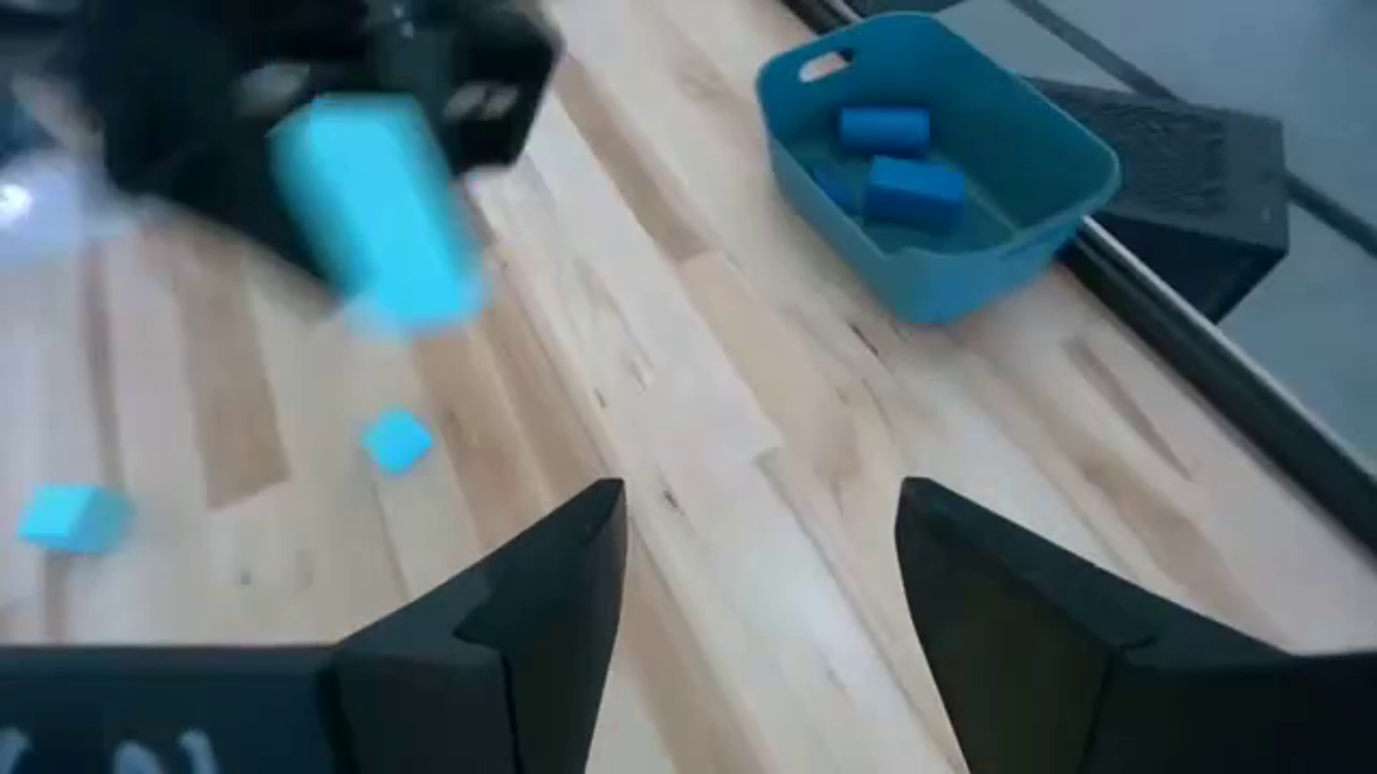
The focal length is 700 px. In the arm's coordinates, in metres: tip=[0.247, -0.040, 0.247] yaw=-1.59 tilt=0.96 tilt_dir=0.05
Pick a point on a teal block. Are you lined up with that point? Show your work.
Teal block: pixel (78, 514)
Spot straight below the gripper: (772, 739)
Offset right in the image ≈ -0.366 m
Offset up in the image ≈ 0.104 m
Image right, in the arm's axes = (cos(yaw), sin(yaw)) = (cos(-1.59), sin(-1.59)) = (-0.019, -1.000)
Image up, in the arm's axes = (-sin(yaw), cos(yaw)) = (1.000, -0.019)
Move = offset right × image right + offset up × image up = -0.366 × (-0.019, -1.000) + 0.104 × (1.000, -0.019) = (0.111, 0.364) m
New position = tip + move = (0.247, -0.040) + (0.111, 0.364) = (0.358, 0.324) m
Distance to move = √(0.111² + 0.364²) = 0.381 m
Lined up (within 0.02 m)? 0.381 ≥ 0.02, so no
